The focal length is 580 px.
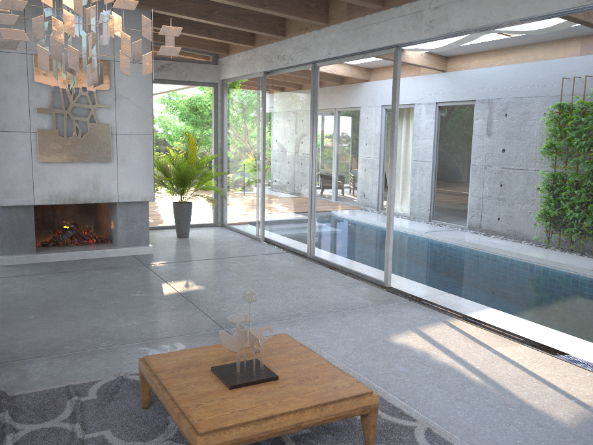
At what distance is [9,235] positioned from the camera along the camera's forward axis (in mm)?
7631

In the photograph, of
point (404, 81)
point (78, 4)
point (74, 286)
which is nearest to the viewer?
point (78, 4)

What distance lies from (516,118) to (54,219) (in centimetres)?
808

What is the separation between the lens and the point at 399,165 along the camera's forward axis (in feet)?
42.8

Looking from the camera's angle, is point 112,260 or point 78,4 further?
point 112,260

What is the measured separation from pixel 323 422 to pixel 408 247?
6842mm

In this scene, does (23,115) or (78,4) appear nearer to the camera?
(78,4)

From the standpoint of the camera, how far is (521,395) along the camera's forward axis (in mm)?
3919

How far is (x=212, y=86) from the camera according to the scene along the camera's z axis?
10684 mm

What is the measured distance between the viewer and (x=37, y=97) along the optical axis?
745cm

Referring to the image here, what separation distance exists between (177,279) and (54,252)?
6.76ft

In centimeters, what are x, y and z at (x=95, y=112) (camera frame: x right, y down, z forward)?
(-269, -147, 780)

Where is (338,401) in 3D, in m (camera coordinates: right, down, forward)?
(0.22, 0.95, 3.06)

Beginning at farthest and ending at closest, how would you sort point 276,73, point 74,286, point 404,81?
1. point 404,81
2. point 276,73
3. point 74,286

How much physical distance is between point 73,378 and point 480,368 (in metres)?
3.02

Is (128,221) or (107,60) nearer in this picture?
(107,60)

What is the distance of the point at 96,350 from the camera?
4646 mm

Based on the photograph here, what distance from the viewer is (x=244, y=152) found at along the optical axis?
10013 millimetres

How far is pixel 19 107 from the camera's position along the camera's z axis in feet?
24.2

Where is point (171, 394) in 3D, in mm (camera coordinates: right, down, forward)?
(-669, 920, 3086)

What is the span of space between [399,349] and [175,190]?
5.67m

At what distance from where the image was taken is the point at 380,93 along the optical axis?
6.67 metres

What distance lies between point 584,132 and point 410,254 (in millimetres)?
3293
